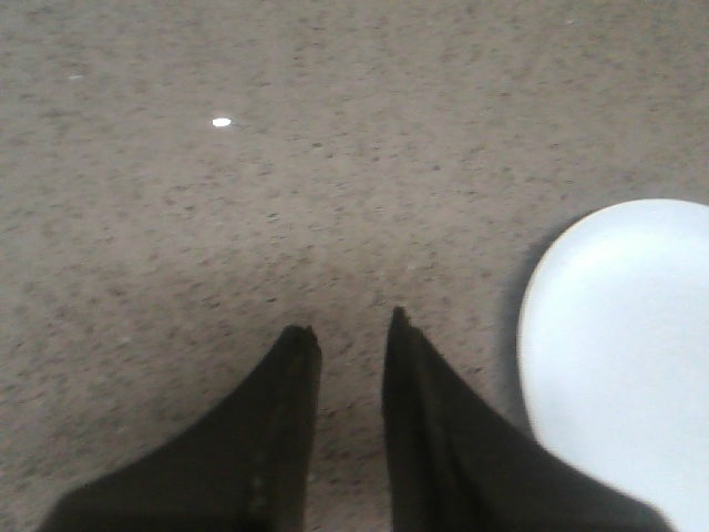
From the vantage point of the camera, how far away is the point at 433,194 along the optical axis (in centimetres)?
28.0

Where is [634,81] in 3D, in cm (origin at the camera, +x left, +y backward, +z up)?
(-16.8, -33.0, 9.6)

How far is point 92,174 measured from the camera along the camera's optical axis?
260 millimetres

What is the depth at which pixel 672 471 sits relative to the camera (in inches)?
9.51

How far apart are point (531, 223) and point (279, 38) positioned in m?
0.171

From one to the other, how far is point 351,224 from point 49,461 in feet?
0.524

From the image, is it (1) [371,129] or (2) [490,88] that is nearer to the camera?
(1) [371,129]

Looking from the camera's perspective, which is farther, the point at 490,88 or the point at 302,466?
the point at 490,88

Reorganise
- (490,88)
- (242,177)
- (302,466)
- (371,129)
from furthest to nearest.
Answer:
1. (490,88)
2. (371,129)
3. (242,177)
4. (302,466)

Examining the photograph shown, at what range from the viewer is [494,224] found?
0.278 m

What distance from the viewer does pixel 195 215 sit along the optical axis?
0.259 m

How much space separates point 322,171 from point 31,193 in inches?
5.33

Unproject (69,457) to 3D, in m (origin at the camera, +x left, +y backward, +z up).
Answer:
(0.111, -0.213, -0.084)

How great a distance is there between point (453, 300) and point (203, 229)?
0.405ft

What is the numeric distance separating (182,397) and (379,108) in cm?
17.6

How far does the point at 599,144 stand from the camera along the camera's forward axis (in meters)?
0.307

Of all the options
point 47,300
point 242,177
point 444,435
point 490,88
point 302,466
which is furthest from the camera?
point 490,88

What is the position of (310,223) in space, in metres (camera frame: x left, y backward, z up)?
(0.022, -0.265, 0.009)

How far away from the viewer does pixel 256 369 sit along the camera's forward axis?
9.5 centimetres

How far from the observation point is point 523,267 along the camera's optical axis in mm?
271

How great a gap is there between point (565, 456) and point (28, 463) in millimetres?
218

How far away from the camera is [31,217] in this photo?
0.248m
